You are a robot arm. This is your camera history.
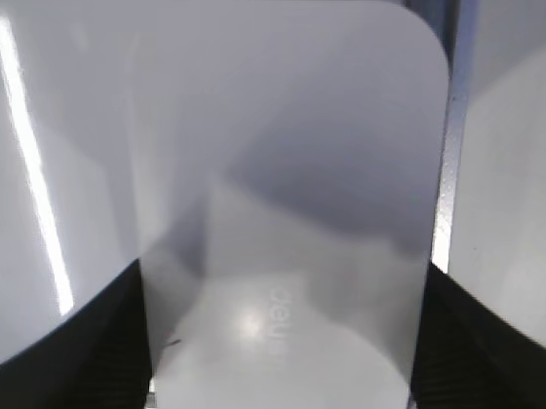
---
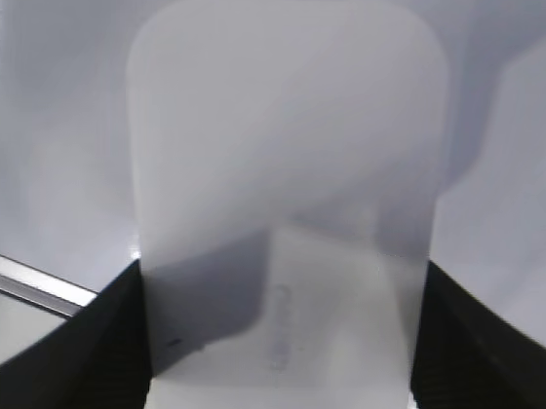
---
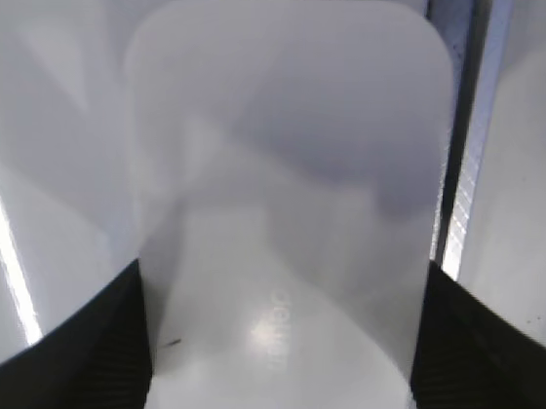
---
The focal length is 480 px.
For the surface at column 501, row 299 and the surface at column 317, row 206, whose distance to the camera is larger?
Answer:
the surface at column 501, row 299
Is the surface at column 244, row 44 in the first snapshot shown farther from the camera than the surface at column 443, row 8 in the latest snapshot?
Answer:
no
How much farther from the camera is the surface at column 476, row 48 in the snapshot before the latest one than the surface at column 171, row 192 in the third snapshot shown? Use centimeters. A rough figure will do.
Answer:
8 centimetres
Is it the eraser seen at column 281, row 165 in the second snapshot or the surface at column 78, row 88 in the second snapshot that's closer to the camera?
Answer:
the eraser seen at column 281, row 165 in the second snapshot
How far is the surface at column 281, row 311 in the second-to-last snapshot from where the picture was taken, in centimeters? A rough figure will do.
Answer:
11 centimetres
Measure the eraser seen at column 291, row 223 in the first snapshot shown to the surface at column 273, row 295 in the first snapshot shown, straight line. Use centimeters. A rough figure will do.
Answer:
2 centimetres
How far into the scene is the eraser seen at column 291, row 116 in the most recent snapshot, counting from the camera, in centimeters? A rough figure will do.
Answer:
9 centimetres
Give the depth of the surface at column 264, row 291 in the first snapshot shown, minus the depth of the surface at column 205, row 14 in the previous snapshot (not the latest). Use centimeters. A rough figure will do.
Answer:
2 centimetres
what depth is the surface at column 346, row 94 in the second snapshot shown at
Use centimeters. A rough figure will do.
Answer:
9 centimetres
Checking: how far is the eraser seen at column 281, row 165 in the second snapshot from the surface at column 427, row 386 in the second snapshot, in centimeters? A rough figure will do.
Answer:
5 centimetres
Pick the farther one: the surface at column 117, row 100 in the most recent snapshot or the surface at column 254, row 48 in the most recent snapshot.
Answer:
the surface at column 117, row 100 in the most recent snapshot
